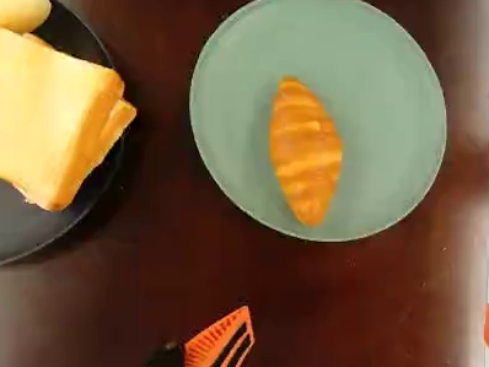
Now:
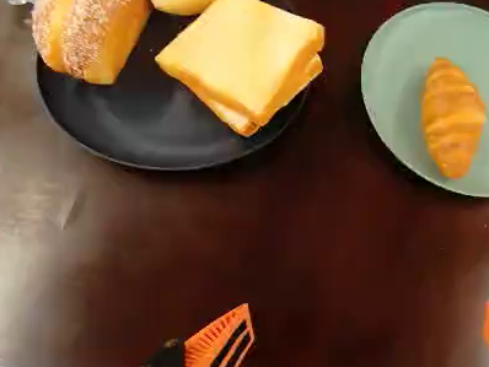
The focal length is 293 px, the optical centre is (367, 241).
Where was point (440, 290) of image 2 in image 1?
[307, 338]
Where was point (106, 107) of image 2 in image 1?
out of view
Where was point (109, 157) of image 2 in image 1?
out of view
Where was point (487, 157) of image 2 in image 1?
[353, 190]
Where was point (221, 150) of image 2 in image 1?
[36, 230]
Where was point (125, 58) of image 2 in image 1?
out of view
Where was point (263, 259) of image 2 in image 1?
[111, 340]
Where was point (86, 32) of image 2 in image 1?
out of view
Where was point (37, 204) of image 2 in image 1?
out of view
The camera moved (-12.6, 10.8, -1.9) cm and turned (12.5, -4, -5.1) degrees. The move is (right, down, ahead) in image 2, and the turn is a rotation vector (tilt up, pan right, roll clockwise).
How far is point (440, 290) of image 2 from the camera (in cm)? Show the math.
Match in image 1: (307, 338)
Lens distortion: small
With the camera's turn undone = (307, 338) rotated by (-12.5, 4, 5.1) degrees = (311, 408)
Shift in x = 311 - 440 = -129 px
Pixels from centre = 311 - 367 = -56 px
Depth = (focal length * move right - pixels from centre * move ahead) / shift = (293 * (-12.6) - (-56) * (-1.9)) / (-129) = (-3691.8 - 106.4) / (-129) = -3798.2 / (-129) = 29.4 cm
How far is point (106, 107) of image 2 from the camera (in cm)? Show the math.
Match in image 1: out of view, so can't triangulate
Depth: about 27.2 cm
